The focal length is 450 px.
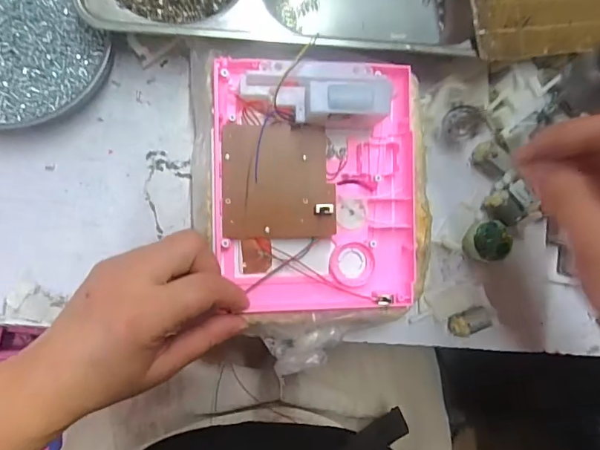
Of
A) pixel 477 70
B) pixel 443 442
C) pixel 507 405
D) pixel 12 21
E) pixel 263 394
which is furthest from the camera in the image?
pixel 507 405

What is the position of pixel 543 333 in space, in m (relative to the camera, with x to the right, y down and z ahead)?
(0.199, 0.088, 0.365)

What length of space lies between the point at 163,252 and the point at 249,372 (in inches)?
7.42

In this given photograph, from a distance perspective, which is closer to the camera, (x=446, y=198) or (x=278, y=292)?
(x=278, y=292)

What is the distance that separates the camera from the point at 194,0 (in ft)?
0.942

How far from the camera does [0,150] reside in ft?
1.002

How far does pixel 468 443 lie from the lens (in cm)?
90.2

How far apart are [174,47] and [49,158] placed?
0.117 m

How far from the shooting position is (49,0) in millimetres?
295

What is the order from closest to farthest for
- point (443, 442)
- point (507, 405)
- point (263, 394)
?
point (263, 394)
point (443, 442)
point (507, 405)

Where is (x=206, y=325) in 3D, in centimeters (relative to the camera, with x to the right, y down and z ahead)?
(-5.8, 6.3, 27.7)

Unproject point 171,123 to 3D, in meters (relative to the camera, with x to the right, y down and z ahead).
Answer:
(-0.093, -0.073, 0.323)

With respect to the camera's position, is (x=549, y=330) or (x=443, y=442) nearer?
(x=549, y=330)

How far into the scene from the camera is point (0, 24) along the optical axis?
0.291 meters

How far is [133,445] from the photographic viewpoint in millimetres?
385

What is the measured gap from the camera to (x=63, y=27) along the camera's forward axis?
11.67 inches

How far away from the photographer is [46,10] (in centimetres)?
29.6

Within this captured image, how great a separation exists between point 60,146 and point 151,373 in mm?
170

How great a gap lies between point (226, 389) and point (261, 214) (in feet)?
0.601

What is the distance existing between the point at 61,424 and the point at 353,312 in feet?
0.606

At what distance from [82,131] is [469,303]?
1.038 ft

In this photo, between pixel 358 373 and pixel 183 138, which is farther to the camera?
pixel 358 373

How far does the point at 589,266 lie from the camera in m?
0.217
